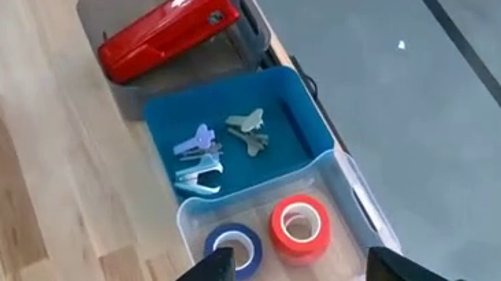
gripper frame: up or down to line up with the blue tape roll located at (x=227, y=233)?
Down.
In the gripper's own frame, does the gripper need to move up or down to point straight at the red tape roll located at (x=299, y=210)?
Down.
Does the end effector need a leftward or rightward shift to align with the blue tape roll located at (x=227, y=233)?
Left.
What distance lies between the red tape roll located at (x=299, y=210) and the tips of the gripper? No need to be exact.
Roughly 367 mm.
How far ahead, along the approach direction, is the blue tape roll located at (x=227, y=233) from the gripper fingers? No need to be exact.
Roughly 328 mm.
